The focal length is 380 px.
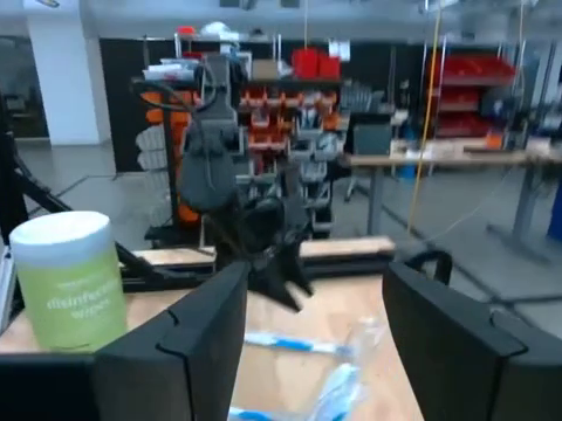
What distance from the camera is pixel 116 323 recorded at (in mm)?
466

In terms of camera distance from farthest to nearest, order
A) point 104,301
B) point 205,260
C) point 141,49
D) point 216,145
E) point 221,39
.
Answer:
1. point 141,49
2. point 221,39
3. point 205,260
4. point 104,301
5. point 216,145

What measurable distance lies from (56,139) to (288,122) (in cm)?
422.2

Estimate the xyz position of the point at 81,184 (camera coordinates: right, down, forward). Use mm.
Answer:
(-2171, -286, 4077)

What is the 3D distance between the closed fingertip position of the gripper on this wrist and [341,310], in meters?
0.560

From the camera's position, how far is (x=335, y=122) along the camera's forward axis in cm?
232.8

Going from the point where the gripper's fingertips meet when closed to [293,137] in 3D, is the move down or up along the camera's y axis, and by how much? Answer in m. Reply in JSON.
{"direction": "up", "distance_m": 0.443}

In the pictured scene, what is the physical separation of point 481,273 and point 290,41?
3.780 metres

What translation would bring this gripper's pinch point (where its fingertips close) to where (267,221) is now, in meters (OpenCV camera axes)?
(-0.026, -0.006, 0.348)

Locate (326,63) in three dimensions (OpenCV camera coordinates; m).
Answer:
(0.261, -0.852, 2.196)

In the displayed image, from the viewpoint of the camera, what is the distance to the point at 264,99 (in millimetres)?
2157

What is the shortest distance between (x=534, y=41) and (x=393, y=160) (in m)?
4.159

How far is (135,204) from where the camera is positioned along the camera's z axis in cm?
346.4

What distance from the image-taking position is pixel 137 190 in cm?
384.2

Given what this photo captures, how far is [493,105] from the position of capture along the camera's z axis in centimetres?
453.7

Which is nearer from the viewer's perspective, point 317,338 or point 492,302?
point 317,338

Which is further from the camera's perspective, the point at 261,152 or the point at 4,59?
the point at 4,59

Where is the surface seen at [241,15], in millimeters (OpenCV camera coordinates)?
(-508, -2520, 4878)

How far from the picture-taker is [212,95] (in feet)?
1.708

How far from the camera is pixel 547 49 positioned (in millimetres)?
4890

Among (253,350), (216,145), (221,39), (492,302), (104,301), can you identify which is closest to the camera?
(216,145)

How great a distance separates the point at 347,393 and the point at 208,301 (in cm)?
20.1

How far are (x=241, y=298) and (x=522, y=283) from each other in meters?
2.738

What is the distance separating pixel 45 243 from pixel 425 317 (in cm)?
42.1

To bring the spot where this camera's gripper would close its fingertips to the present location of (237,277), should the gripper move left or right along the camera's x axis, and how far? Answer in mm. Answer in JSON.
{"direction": "left", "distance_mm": 20}

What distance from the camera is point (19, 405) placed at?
36 mm

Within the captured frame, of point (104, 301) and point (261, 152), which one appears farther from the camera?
point (261, 152)
